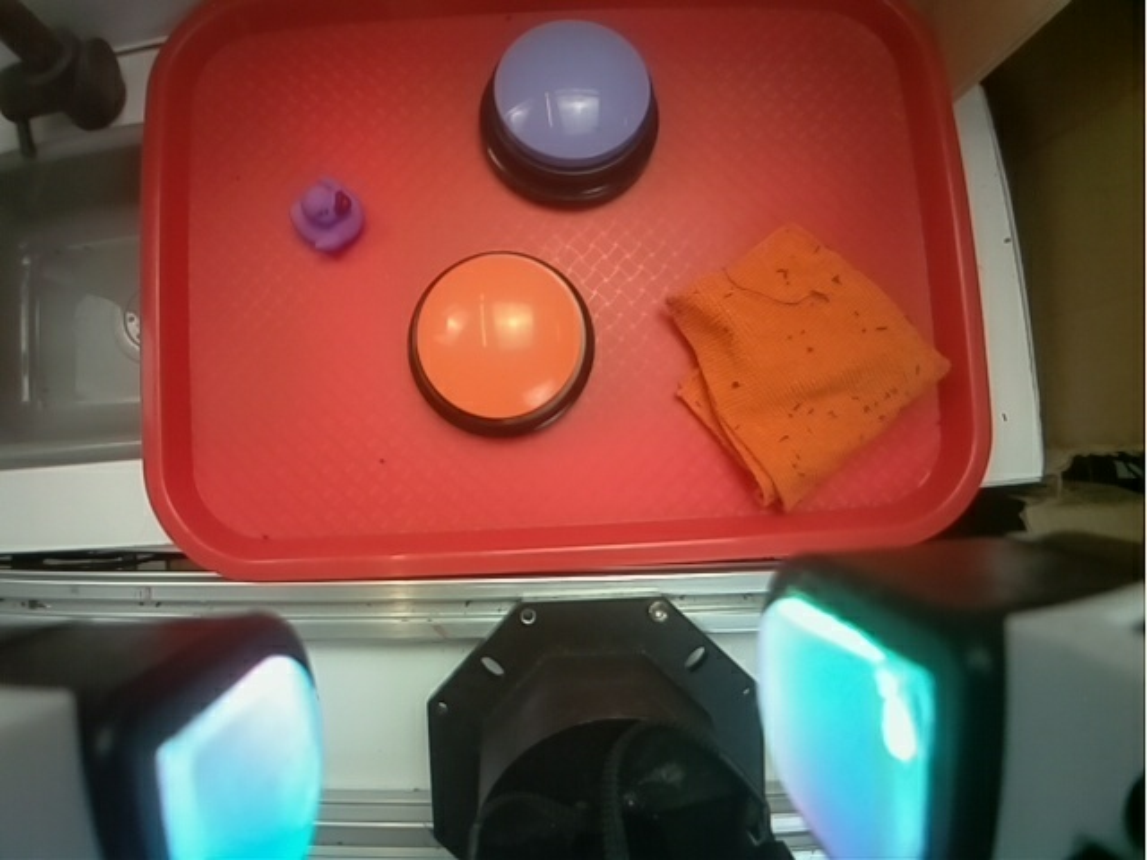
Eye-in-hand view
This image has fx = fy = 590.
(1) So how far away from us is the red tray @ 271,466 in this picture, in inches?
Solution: 11 inches.
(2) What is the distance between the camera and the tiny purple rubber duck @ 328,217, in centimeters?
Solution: 27 centimeters.
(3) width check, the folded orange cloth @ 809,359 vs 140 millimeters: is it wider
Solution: No.
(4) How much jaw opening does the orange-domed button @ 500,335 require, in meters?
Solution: 0.08 meters.
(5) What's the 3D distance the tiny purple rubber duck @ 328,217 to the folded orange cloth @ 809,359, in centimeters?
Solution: 23 centimeters.
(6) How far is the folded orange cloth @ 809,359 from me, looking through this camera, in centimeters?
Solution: 27 centimeters.
